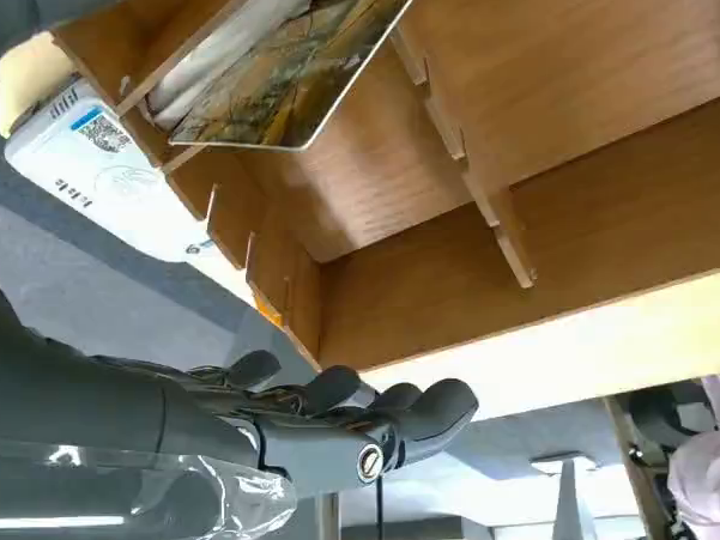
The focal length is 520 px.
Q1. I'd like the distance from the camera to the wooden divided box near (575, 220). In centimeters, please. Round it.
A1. Roughly 21 cm from the viewpoint.

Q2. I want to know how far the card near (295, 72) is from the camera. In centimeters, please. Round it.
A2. The card near (295, 72) sits about 14 cm away.

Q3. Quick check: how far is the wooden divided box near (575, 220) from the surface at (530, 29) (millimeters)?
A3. It comes to 73 mm.

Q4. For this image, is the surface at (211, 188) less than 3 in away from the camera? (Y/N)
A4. N.

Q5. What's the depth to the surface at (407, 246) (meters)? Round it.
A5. Depth: 0.26 m.

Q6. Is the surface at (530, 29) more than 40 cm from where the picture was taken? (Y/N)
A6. N.

